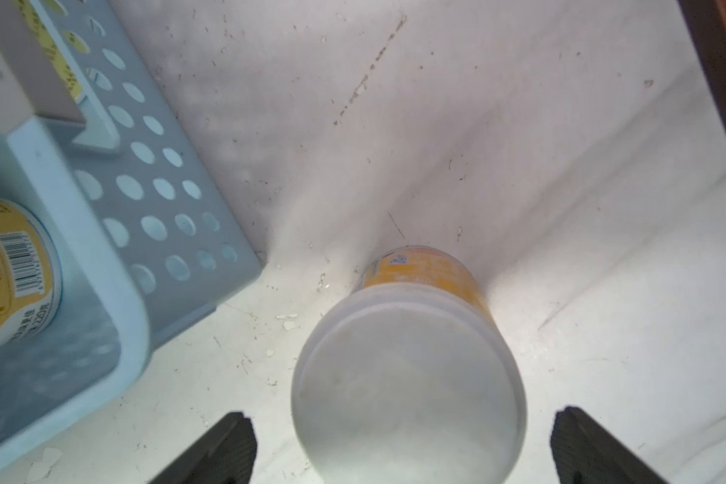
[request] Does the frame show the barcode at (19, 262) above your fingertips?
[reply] yes
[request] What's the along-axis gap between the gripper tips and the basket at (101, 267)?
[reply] 0.8 cm
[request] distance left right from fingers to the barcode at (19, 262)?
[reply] 19.0 cm left
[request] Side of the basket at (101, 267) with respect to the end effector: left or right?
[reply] left
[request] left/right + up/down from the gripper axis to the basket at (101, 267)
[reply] 7.6 cm left, 4.4 cm up
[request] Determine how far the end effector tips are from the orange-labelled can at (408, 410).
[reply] 0.8 cm
